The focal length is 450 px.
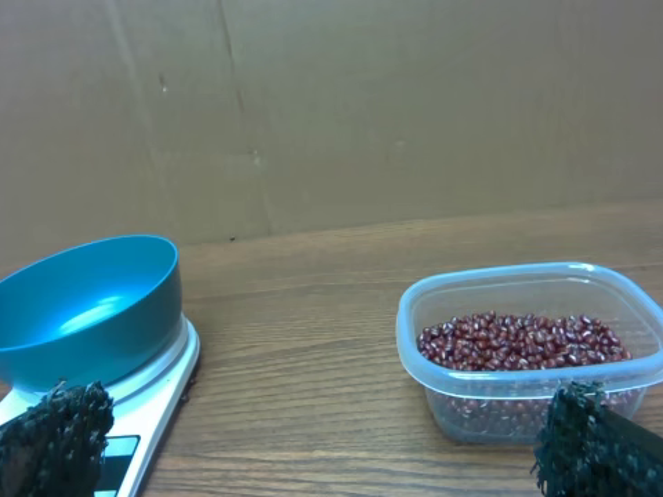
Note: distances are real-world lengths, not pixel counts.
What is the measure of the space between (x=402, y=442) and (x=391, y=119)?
396 mm

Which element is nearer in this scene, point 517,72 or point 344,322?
point 344,322

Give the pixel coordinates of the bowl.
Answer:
(73, 320)

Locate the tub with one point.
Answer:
(540, 402)

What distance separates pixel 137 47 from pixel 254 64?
0.15 metres

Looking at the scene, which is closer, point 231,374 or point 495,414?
point 495,414

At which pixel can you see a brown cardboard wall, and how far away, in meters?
(334, 111), 0.568 meters

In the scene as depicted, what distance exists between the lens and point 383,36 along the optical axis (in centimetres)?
52.6

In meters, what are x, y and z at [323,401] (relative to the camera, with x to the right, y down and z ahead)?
(-0.006, 0.117, 0.346)

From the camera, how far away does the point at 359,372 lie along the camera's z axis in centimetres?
36.8

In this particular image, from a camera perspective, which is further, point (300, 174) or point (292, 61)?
point (300, 174)

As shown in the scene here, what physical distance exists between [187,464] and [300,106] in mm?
424

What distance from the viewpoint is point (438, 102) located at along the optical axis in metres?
0.55

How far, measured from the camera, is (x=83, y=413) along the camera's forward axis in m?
0.09

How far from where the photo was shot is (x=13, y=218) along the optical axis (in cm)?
67.8

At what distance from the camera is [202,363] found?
40.9 centimetres

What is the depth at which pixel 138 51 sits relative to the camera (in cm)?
55.8

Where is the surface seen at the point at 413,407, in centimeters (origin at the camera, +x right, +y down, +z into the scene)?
(6.0, 11.6, 32.6)

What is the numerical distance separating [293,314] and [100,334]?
7.65 inches

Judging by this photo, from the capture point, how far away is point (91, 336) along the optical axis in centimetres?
30.2
